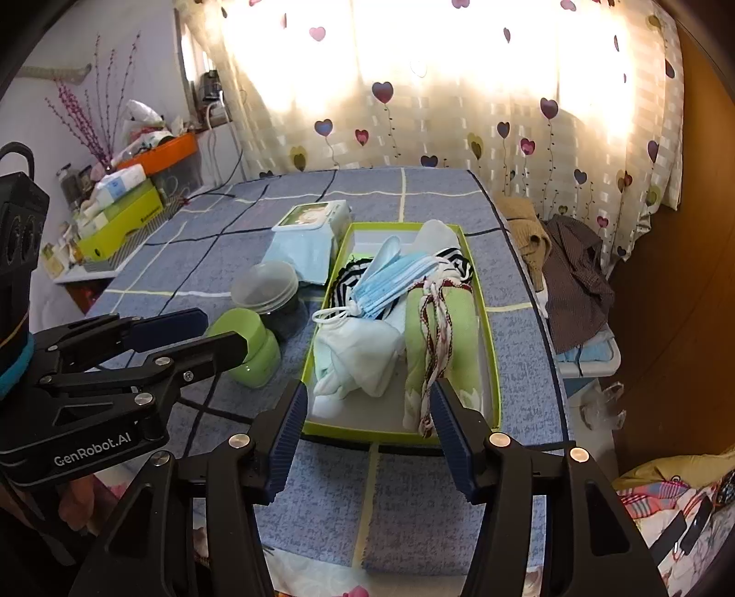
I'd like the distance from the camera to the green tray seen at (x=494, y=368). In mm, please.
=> It's roughly 208 millimeters from the lens.
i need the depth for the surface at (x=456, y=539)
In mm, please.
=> It's about 142 millimeters away.
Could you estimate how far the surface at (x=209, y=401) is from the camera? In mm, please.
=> It's 240 millimeters away.
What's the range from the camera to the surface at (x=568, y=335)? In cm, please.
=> Somewhere near 58.1 centimeters.
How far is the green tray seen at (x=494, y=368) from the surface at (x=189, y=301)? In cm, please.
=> That's roughly 38.8 centimeters.
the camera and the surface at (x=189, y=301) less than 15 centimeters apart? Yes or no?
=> no
